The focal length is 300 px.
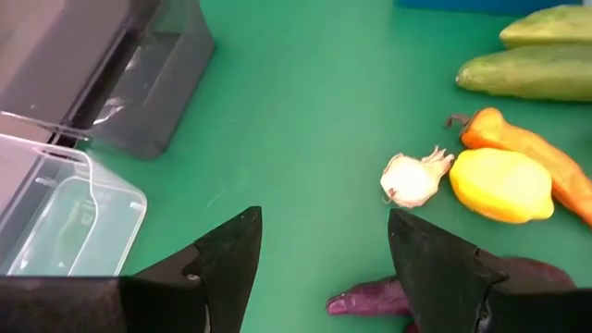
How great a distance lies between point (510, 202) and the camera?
0.677ft

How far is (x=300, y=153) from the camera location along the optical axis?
11.32 inches

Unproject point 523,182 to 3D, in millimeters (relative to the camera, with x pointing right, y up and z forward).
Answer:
(154, -9, 204)

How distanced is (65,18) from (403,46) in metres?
0.36

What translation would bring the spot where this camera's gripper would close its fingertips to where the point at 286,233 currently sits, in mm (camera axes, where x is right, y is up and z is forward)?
(-21, -37, 152)

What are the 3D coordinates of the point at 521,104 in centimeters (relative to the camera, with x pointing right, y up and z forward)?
(20.0, 5.8, 26.6)

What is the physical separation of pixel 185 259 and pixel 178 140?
0.28m

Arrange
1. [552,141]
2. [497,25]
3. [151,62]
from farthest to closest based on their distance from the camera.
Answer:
[151,62] > [497,25] > [552,141]

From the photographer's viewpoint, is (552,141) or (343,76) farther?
(343,76)

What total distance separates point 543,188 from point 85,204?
0.40 metres

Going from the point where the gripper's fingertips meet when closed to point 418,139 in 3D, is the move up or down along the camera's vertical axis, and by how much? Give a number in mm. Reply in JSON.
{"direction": "up", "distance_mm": 47}

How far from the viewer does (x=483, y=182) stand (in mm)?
216

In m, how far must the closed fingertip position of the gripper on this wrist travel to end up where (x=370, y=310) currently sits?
0.13

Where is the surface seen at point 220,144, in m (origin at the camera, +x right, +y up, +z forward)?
(-0.081, 0.026, 0.309)

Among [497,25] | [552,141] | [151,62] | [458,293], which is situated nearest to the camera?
[458,293]

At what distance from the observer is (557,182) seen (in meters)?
0.22

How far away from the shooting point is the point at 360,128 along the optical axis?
285 mm

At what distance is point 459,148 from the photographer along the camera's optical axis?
0.862ft

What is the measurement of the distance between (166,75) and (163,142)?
0.07 meters

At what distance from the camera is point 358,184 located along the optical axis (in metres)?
0.27

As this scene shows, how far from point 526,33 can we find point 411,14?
114 millimetres

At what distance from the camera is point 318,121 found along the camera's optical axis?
0.972ft

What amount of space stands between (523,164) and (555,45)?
0.12 m

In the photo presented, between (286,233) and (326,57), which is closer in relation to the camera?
(286,233)

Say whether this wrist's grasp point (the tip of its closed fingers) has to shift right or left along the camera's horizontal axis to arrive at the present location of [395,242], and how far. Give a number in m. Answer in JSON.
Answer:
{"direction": "right", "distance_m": 0.022}

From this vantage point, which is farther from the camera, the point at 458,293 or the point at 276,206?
the point at 276,206

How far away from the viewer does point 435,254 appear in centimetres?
7.5
